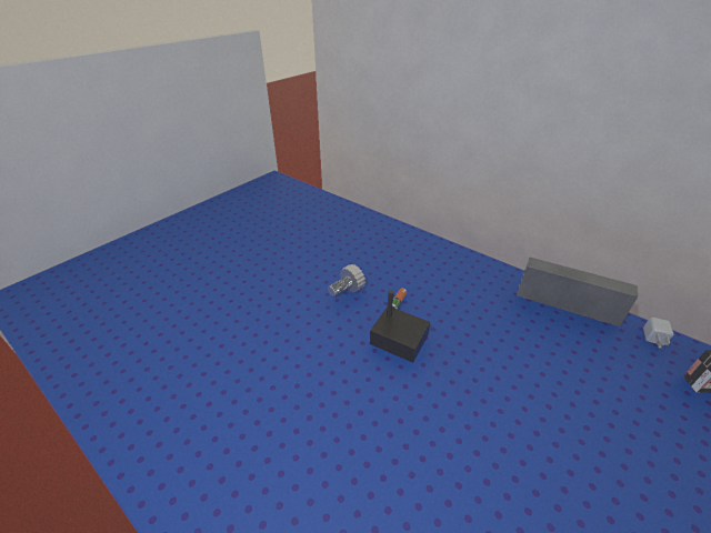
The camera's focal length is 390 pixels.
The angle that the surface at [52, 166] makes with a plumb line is 0°.
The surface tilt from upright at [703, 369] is 0°.
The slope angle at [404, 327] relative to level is 0°.
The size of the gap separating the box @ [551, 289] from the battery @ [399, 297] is 19.7 cm.
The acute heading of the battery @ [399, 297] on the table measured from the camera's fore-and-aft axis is 28°.
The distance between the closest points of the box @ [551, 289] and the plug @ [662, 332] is 3.3 cm.
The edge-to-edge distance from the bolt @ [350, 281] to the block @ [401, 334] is 7.2 cm.
